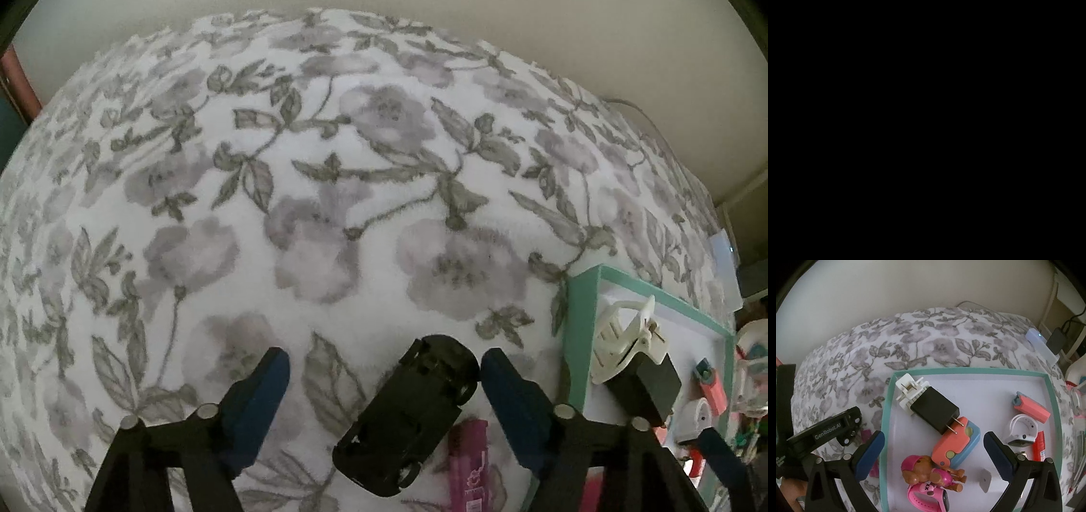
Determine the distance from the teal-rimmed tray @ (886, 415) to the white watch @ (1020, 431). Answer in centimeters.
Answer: Approx. 21.0 cm.
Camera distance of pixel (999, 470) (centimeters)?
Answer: Approx. 6.9 cm.
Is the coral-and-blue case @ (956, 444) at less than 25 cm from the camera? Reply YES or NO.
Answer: YES.
